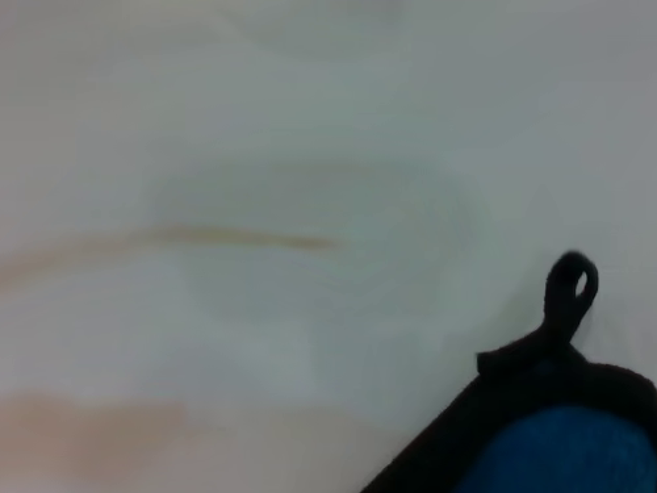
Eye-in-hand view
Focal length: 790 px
[request] From pixel column 171, row 134, how far is the stains at pixel column 53, row 437 (mm)?
[reply] 112
[request] Roughly how much farther back than the stains at pixel column 53, row 437 is pixel column 584, row 53 (mm)?
[reply] 97
[request] What's the z-distance of pixel column 356, row 26 from the camera (mm)?
[reply] 318
[request] Pixel column 486, row 104 is how far from the camera (mm)?
[reply] 296
[request] Calculate the distance from pixel column 196, row 50 to pixel column 584, row 53. Measure in mm.
[reply] 152
[request] Check which of pixel column 146, row 412 and pixel column 171, row 134 is farther from the camera.
[reply] pixel column 171, row 134
[request] How much distance separates the camera from pixel column 196, row 50 (mm)?
[reply] 305
